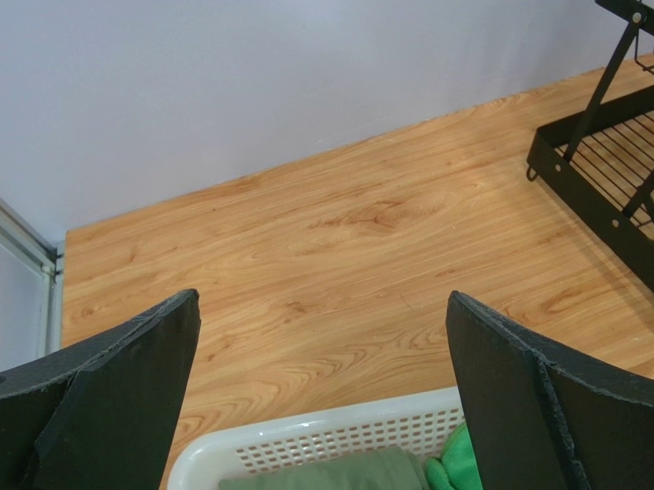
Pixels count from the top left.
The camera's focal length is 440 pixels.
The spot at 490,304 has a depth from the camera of 503 millimetres.
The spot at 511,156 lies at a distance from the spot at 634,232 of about 210 millimetres.
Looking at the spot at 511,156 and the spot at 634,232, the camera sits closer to the spot at 634,232.
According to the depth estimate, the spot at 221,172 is 645 millimetres from the camera.
